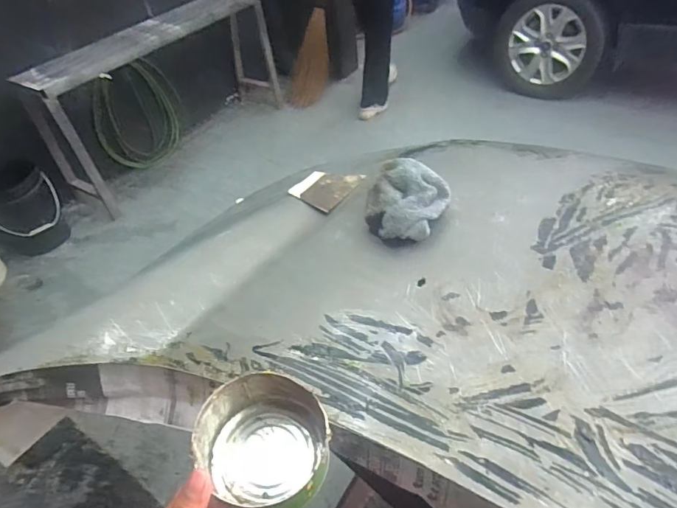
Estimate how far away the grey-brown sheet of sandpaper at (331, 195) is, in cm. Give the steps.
Opposite edges: (288, 193), (365, 176)
Actual span ≈ 14.9 cm
Apparent span = √((365 − 288)² + (193 − 176)²) = 79 px
Focal length ≈ 470 px
Distance = focal length × actual span ÷ apparent span = 470 × 14.9 ÷ 79 = 88.6 cm
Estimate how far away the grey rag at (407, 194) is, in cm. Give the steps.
Opposite edges: (366, 200), (450, 200)
Actual span ≈ 13.3 cm
Apparent span = 450 − 366 = 84 px
Distance = focal length × actual span ÷ apparent span = 470 × 13.3 ÷ 84 = 74.4 cm
